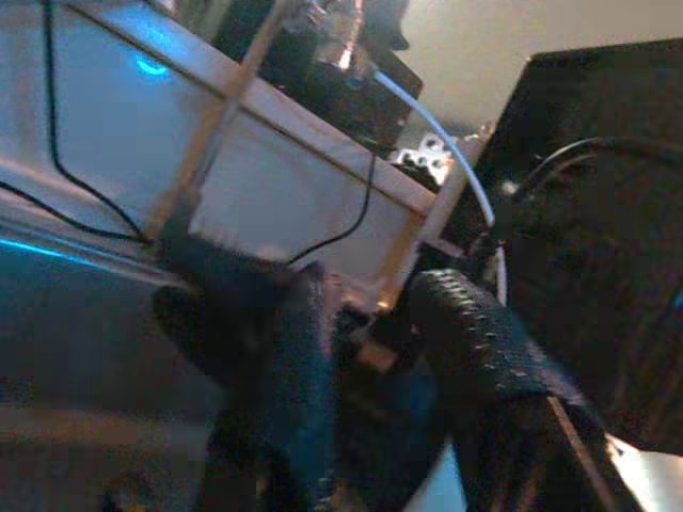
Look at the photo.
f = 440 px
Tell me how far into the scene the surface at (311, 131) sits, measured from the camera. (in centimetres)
55.7
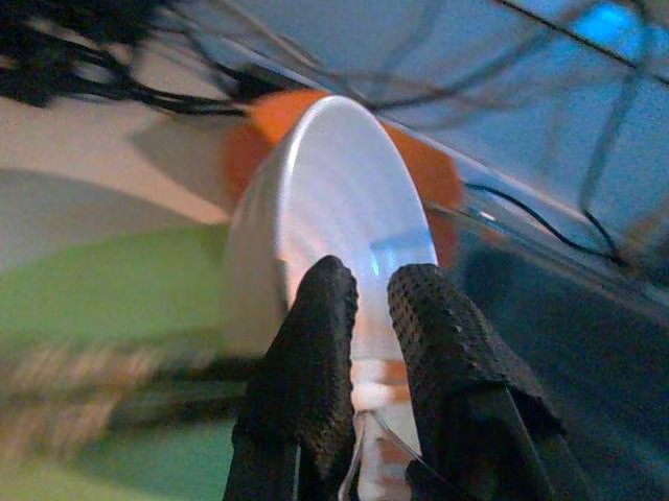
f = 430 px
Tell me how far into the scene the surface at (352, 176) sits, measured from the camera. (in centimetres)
20.5
